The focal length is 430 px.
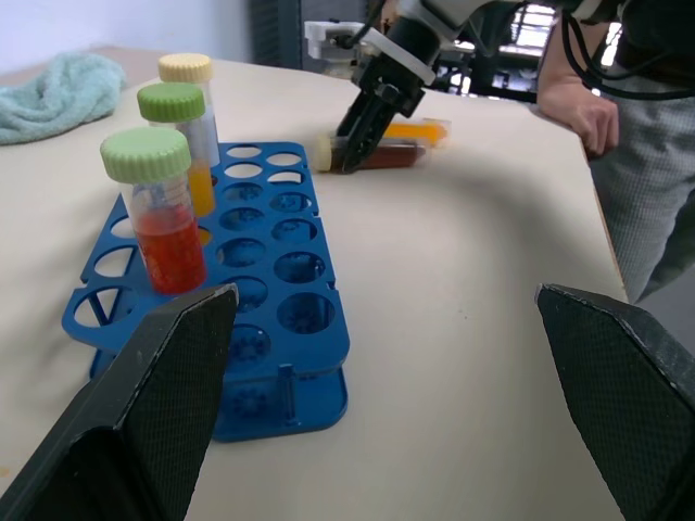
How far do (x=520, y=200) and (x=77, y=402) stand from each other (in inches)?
15.60

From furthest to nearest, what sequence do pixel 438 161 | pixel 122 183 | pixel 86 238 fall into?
pixel 438 161 > pixel 86 238 > pixel 122 183

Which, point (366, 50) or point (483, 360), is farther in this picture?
point (366, 50)

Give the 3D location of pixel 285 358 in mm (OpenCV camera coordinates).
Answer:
(-26, 40, 181)

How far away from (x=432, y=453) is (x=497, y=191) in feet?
0.92

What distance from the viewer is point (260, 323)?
0.20 meters

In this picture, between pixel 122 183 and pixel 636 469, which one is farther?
pixel 122 183

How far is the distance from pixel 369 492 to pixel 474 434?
0.06m

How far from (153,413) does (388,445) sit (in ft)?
0.51

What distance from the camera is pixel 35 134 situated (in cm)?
43.1

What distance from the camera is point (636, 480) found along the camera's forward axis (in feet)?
0.22

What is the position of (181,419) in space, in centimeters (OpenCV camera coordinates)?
(-2.7, 2.6, 7.1)

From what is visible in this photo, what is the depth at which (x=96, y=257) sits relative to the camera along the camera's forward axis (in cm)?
22.6

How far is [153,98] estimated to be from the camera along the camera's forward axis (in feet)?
0.72

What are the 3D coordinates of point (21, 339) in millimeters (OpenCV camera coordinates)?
(-178, 41, 231)

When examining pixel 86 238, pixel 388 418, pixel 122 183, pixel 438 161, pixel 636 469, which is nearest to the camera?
pixel 636 469

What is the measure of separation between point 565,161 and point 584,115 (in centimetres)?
13.6

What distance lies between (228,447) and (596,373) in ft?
0.54

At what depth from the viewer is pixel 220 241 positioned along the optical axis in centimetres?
24.5

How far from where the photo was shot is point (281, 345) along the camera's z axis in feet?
0.61

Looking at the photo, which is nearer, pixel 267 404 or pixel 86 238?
pixel 267 404

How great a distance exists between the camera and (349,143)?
395 millimetres

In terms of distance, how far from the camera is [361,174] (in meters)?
0.41
